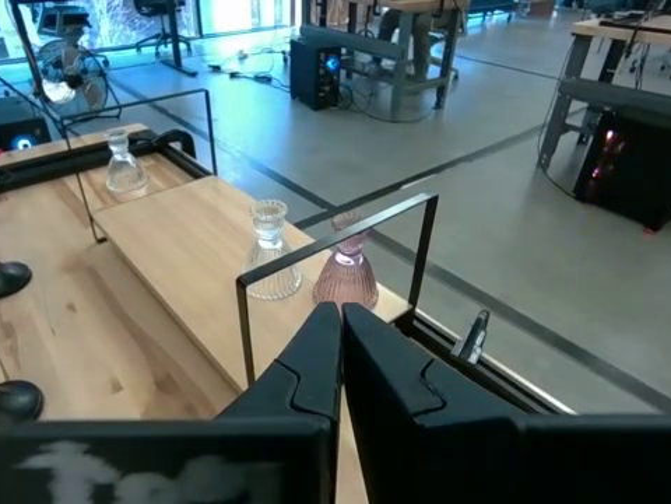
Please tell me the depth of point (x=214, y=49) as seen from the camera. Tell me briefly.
The depth of point (x=214, y=49) is 527.1 centimetres.
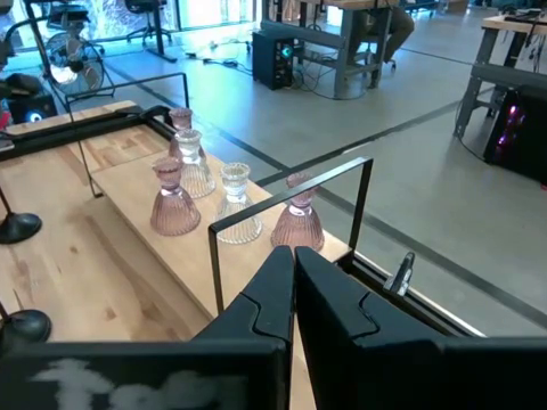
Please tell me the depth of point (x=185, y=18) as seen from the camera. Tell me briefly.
The depth of point (x=185, y=18) is 526.6 centimetres.
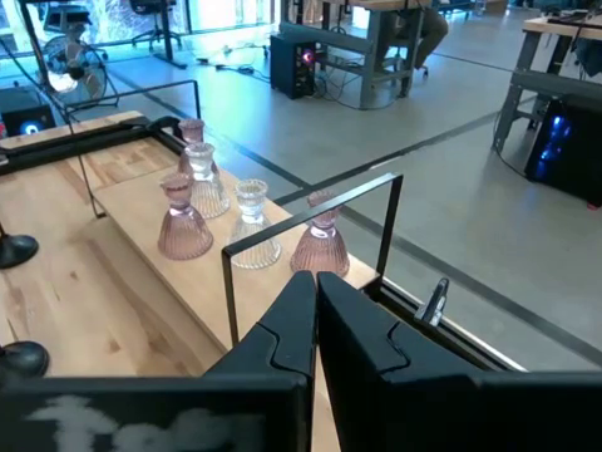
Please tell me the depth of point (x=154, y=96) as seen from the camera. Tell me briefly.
The depth of point (x=154, y=96) is 383.5 centimetres.
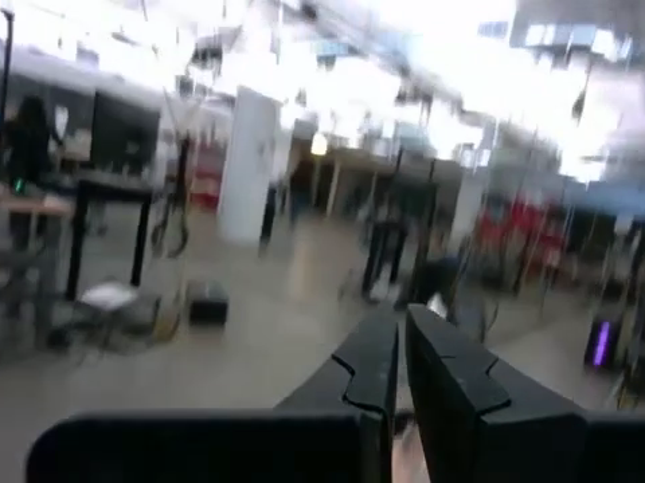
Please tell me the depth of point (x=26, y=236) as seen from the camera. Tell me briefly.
The depth of point (x=26, y=236) is 253.0 centimetres.
